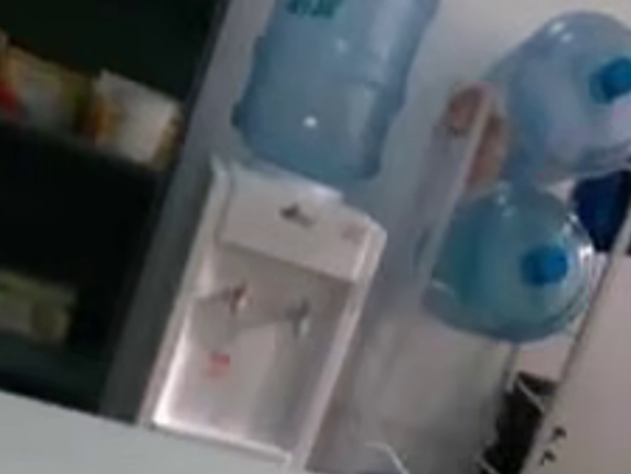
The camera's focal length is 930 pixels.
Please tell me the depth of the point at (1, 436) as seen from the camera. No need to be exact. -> 53cm
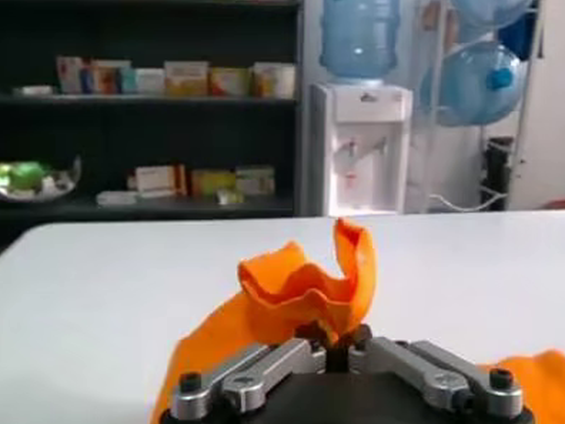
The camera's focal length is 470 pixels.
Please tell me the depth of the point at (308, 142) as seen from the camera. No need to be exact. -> 175cm
